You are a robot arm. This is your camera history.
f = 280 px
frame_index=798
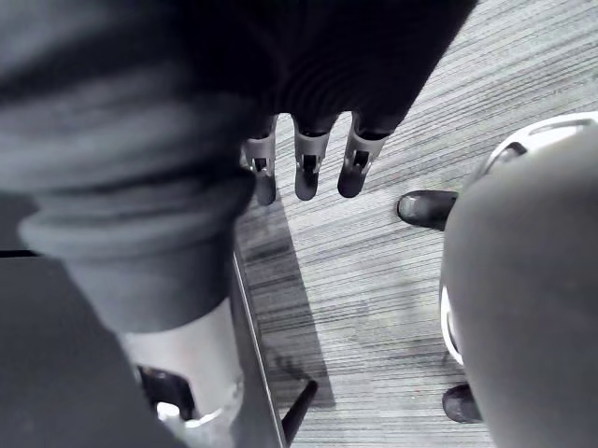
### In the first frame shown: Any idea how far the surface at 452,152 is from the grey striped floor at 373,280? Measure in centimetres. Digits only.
27.3

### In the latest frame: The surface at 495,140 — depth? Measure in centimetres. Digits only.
46.6

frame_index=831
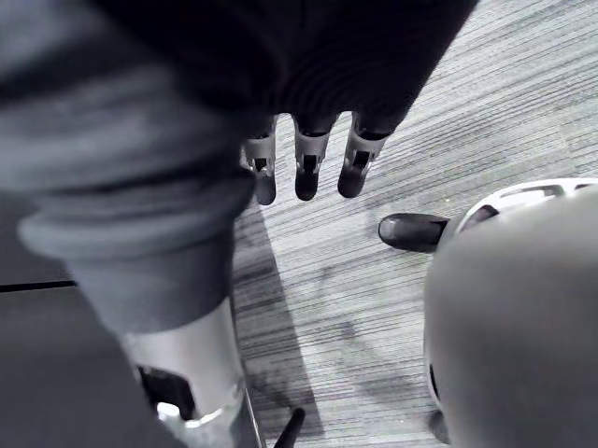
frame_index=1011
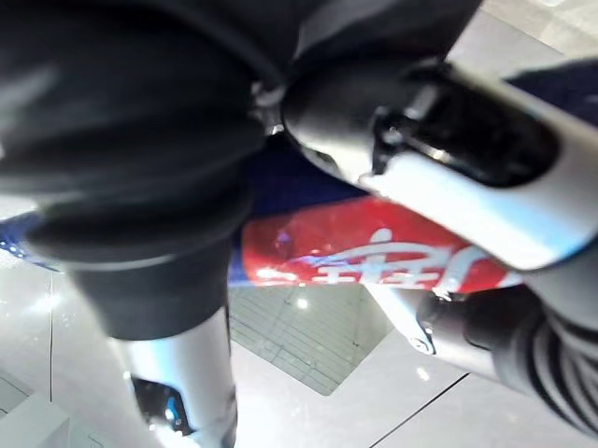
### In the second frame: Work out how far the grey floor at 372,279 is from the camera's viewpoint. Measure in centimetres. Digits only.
56.1

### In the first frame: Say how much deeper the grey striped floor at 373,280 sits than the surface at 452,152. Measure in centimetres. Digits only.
7.6

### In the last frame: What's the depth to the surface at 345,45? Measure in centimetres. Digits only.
6.2

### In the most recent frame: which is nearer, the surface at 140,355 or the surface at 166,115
surface at 166,115

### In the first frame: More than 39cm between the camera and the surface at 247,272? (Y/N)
Y.

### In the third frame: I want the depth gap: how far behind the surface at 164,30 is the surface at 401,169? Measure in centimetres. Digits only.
2.5

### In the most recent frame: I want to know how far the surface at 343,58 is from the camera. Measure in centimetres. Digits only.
6.5

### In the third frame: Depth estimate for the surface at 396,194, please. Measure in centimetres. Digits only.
6.9

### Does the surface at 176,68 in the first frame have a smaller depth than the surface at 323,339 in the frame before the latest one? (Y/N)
Y.

